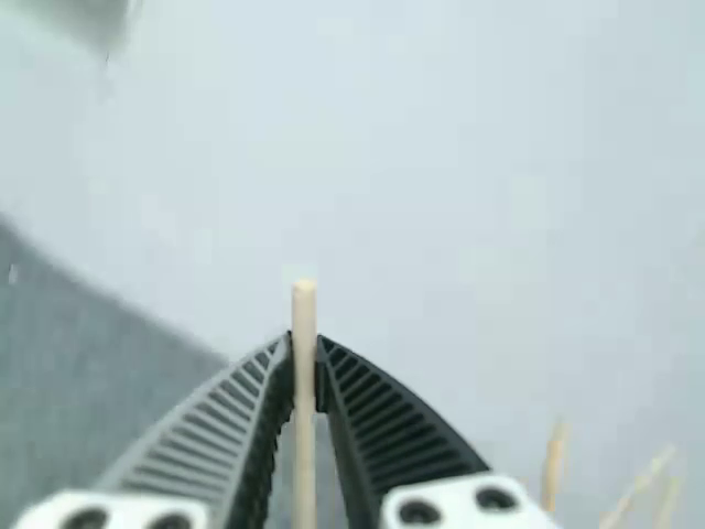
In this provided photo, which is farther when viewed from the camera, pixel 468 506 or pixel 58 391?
pixel 58 391

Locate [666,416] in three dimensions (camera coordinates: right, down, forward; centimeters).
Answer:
(29.0, 13.7, 45.7)

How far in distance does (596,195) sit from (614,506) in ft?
1.008

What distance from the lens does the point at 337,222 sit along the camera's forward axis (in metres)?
0.473

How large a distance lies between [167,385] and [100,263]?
0.168 metres

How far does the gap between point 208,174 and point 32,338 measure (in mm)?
213

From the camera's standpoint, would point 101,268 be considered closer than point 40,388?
No

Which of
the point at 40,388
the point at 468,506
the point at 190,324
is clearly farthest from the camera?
the point at 190,324

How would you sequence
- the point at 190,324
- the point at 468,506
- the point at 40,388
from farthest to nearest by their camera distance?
the point at 190,324 > the point at 40,388 > the point at 468,506

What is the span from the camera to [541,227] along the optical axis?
43.9 cm

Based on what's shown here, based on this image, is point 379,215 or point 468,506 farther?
point 379,215

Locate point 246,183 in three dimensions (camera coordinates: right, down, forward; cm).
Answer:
(-10.1, -8.1, 48.0)

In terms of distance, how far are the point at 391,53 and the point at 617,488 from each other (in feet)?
1.511

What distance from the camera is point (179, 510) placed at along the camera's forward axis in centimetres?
6.9

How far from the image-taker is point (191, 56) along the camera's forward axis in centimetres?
46.1

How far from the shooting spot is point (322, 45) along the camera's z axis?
437mm

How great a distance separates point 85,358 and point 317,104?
1.012 ft

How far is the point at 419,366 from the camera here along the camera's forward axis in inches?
19.47

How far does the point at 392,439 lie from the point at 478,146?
38.1 cm

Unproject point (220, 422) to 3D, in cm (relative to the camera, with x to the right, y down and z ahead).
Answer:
(-2.4, 2.9, 9.2)

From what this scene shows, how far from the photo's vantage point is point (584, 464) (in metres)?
0.484

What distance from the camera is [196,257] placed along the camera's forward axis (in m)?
0.509

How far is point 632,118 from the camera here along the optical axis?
404 mm
